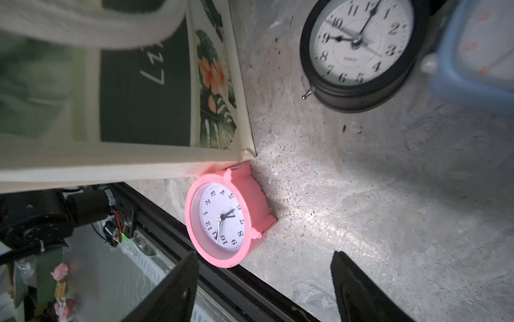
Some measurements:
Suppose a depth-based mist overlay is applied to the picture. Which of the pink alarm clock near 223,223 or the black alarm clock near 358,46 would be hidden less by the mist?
the black alarm clock
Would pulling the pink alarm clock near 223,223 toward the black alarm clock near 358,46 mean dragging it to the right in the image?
yes
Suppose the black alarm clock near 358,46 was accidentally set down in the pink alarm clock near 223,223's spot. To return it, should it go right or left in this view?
right
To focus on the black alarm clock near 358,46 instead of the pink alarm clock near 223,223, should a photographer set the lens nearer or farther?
nearer
